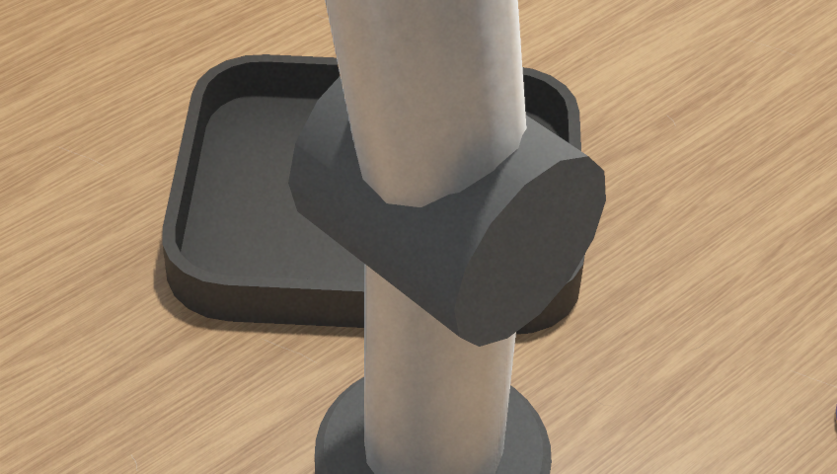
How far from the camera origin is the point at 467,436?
0.633 m

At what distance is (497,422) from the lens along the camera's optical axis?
0.643m

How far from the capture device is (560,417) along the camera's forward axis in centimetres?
73.8

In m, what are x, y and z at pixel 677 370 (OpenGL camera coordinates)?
(0.125, -0.064, -0.760)

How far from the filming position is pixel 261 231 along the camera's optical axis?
814 millimetres

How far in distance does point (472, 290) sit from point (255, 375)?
24.2cm

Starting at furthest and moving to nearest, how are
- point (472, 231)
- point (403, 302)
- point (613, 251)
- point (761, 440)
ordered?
1. point (613, 251)
2. point (761, 440)
3. point (403, 302)
4. point (472, 231)

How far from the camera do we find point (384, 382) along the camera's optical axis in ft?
2.028

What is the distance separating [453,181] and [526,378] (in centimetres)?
25.1

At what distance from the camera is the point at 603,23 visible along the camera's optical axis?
949 mm

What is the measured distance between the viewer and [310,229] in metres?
0.816

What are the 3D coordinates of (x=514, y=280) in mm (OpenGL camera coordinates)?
(34, -15, -554)

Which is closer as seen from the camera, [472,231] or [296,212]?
[472,231]

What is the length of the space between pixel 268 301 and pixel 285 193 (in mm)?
90

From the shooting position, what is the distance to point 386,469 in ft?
2.155

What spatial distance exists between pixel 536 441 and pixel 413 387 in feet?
0.319

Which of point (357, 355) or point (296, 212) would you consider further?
point (296, 212)

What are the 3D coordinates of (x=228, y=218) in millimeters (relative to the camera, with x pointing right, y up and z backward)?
(-99, 9, -820)

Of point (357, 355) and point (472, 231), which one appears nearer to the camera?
point (472, 231)

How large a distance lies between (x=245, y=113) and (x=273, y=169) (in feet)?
0.161

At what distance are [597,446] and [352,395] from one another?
118 mm

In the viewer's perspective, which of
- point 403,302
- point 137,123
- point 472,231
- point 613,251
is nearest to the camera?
point 472,231

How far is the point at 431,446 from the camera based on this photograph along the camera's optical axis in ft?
2.079
